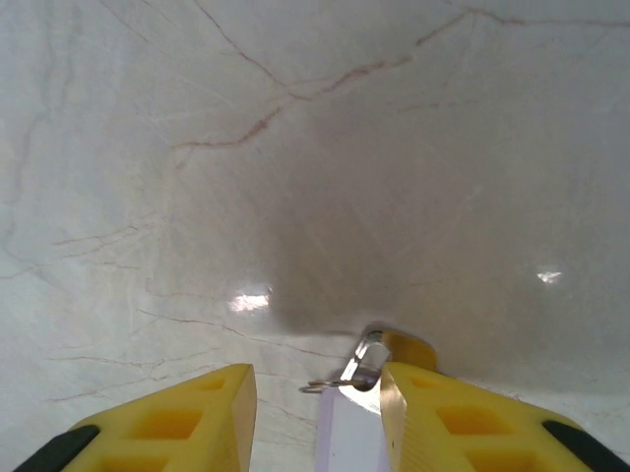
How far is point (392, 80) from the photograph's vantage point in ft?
0.246

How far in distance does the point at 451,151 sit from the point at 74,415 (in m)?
0.159

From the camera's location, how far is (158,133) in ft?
0.302

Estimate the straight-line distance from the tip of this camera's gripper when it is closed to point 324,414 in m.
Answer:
0.025

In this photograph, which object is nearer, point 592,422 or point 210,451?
point 210,451

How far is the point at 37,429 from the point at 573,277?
0.192m

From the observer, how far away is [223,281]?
0.338ft

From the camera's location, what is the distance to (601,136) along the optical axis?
0.229 ft

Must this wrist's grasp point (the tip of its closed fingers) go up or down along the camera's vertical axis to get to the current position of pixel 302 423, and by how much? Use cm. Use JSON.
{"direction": "down", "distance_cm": 2.1}

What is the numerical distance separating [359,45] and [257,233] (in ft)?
0.155

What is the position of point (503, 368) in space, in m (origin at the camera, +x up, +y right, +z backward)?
(-0.031, 0.046, -0.092)

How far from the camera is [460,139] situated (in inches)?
2.99

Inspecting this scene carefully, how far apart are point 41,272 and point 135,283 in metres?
0.034

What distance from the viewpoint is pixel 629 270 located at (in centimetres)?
7.7

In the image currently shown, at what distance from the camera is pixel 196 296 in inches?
4.23

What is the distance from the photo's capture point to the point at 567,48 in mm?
66

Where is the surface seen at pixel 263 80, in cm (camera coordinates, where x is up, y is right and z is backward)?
(3.3, -1.0, -8.1)

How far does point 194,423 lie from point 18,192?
3.45 inches

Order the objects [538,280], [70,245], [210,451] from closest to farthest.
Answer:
1. [210,451]
2. [538,280]
3. [70,245]

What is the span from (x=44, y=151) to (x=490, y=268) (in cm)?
11.6

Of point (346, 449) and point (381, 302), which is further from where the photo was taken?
point (346, 449)

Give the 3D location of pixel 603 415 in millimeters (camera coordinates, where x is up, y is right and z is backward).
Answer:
(-42, 69, -90)

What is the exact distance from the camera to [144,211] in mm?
101

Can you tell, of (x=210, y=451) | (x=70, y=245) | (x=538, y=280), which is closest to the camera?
(x=210, y=451)

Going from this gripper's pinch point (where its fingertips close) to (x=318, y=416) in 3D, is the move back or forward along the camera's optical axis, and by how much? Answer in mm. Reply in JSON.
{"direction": "forward", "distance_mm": 20}

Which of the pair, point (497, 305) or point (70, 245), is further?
point (70, 245)

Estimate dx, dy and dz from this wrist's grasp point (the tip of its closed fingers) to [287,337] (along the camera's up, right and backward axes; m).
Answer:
(0.008, -0.008, -0.012)
